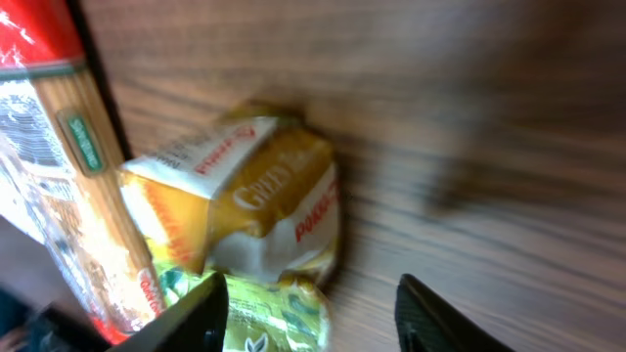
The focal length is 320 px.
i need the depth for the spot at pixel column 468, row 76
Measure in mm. 78 mm.
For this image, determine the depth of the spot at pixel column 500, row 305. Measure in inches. 4.2 in.
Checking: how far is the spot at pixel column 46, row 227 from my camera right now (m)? 0.175 m.
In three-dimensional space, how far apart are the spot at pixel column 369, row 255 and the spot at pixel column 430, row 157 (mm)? 49 mm.
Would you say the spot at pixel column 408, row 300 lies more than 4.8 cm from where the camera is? Yes.
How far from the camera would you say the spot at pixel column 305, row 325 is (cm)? 10.9 cm.
